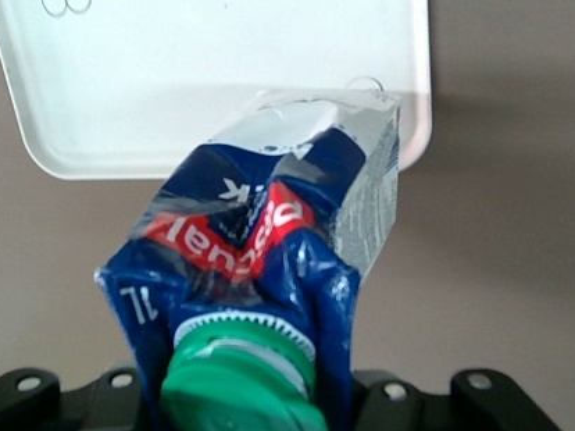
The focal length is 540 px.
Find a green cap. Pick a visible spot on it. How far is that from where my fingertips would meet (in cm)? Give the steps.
Where the fingertips would meet: pixel (248, 342), depth: about 16.4 cm
Green cap: pixel (239, 387), depth: about 9.1 cm
Ahead = object depth - fingertip depth = 9.1 - 16.4 = -7.3 cm
Right of the fingertips: about 0.3 cm
Down from the fingertips: about -1.9 cm
Total distance = sqrt(ahead^2 + right^2 + down^2) = sqrt((-7.3)^2 + 0.3^2 + (-1.9)^2) = 7.5 cm
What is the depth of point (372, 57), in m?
0.338
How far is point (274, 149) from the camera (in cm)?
15.0
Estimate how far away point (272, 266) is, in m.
0.102
